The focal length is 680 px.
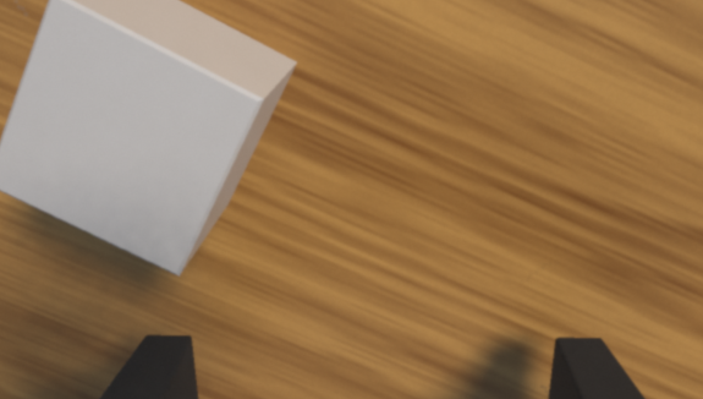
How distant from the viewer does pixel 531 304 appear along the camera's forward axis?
0.129 meters

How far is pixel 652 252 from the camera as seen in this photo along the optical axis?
12.3 cm

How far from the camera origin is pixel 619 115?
0.115 metres

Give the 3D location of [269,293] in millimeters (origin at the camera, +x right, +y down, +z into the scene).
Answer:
(-16, 18, 132)

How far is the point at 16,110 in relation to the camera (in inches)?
3.60

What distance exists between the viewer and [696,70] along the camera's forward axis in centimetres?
11.1

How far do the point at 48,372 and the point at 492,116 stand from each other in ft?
0.340

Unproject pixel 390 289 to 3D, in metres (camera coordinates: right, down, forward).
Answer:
(0.008, 0.017, 0.130)

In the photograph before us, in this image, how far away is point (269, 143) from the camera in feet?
0.399

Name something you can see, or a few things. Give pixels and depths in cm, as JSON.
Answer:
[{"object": "block", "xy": [136, 118], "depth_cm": 9.1}]

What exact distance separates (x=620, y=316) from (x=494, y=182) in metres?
0.037

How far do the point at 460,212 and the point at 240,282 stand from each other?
0.145ft

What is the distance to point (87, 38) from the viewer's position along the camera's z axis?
0.087 m

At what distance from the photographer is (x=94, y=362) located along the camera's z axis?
14.1 centimetres
